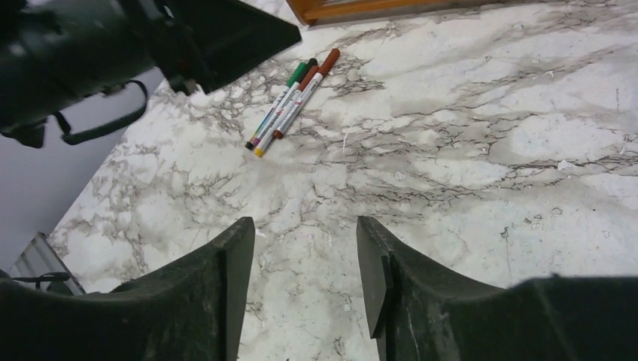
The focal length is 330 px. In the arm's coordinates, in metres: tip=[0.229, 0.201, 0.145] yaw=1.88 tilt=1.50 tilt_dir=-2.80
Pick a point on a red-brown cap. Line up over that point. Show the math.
Red-brown cap: at (335, 53)
Spot straight below the gripper: (398, 296)
Offset right in the picture ~ -0.029 m
Offset up in the picture ~ 0.310 m
Picture right, in the arm's axes = (cos(yaw), sin(yaw)) = (cos(1.88), sin(1.88)) = (-0.304, 0.953)
Picture up, in the arm's axes = (-sin(yaw), cos(yaw)) = (-0.953, -0.304)
Move = offset right * picture right + offset up * picture up = -0.029 * (-0.304, 0.953) + 0.310 * (-0.953, -0.304) = (-0.287, -0.122) m
Target = tip + move = (0.229, 0.201) + (-0.287, -0.122) = (-0.058, 0.079) m
Length of the move = sqrt((-0.287)**2 + (-0.122)**2) = 0.312 m
Lined up before the move (within 0.02 m)? 0.312 >= 0.02, so no
